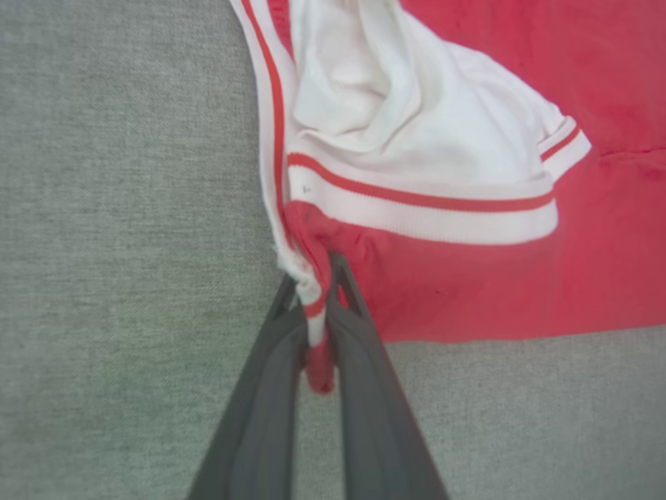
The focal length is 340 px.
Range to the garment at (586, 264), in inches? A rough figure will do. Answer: 6 in
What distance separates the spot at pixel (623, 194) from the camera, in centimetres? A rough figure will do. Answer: 16 cm
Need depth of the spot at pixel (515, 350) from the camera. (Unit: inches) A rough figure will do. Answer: 6 in
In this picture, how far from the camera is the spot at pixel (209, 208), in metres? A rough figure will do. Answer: 0.12 m
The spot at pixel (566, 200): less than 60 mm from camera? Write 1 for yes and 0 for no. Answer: 0
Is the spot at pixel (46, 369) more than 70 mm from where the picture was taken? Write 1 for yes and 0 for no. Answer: 1
